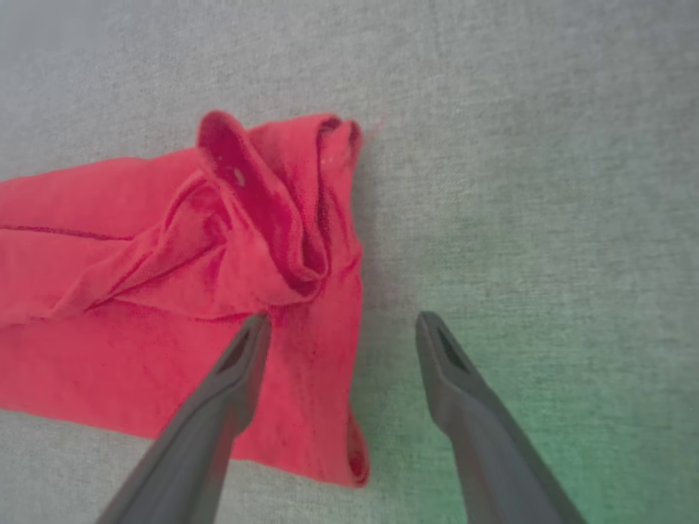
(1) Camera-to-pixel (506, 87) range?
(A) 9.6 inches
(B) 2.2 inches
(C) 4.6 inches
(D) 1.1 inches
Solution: C
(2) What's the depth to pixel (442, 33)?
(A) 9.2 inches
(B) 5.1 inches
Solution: B
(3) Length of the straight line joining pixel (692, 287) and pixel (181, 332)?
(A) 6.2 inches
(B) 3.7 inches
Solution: A
